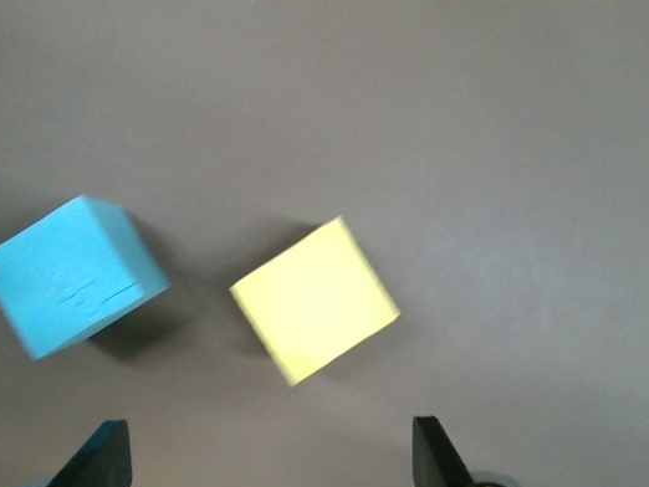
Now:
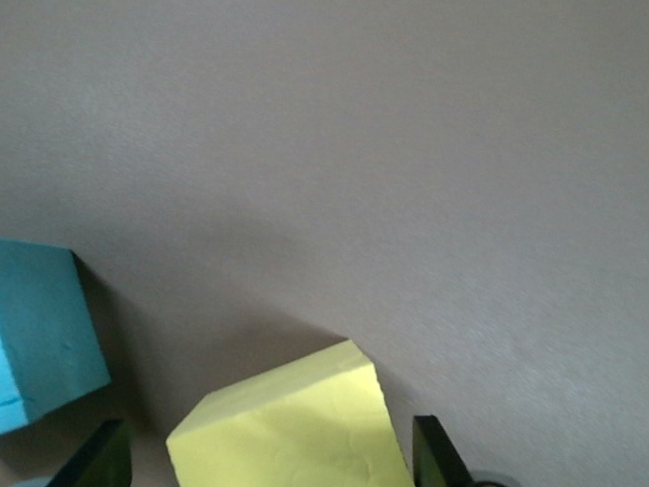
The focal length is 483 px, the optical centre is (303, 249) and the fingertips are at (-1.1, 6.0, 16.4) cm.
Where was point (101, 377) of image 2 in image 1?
[166, 281]
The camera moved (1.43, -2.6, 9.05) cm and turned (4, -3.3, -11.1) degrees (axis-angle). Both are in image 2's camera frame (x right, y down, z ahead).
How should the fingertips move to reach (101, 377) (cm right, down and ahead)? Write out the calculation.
In image 1: (166, 281)
Lens distortion: small
With the camera's turn undone = (166, 281) rotated by (-4, 3.3, 11.1) degrees = (188, 290)
Disparity in x = 188 - 101 = 87 px
Pixels from centre = 188 - 303 = -115 px
Depth = (focal length · move right - pixels from centre · move ahead) / disparity = (483 · 1.43 - (-115) · 9.05) / 87 = (690.69 - (-1040.75)) / 87 = 1731.44 / 87 = 19.9 cm
Right of the camera = (x - centre x) · depth / focal length = (101 - 303) · 19.9 / 483 = -8.3 cm
Down from the camera = (y - centre y) · depth / focal length = (377 - 249) · 19.9 / 483 = 5.3 cm
Offset = (right, down, depth) - fingertips = (-8.3, 5.3, 19.9) - (-1.1, 6.0, 16.4) = (-7.2, -0.7, 3.5) cm
Would the fingertips close on that exact spot? no
